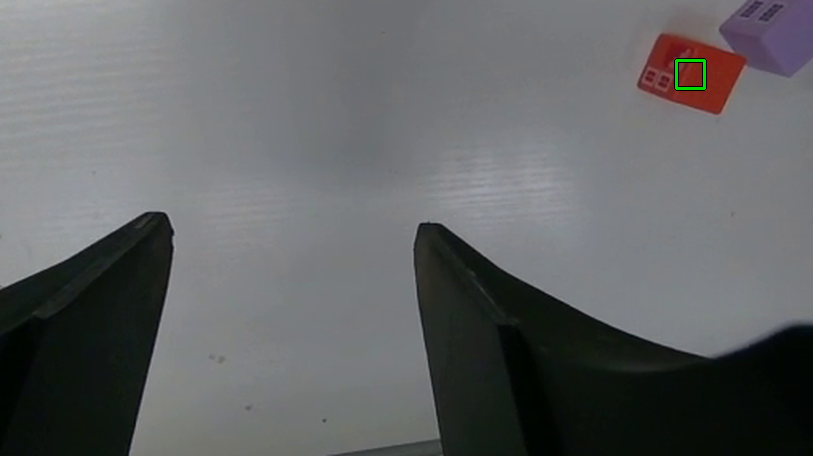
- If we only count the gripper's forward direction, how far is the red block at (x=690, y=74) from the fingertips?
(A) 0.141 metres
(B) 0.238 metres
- A
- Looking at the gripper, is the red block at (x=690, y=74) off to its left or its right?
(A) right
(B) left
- A
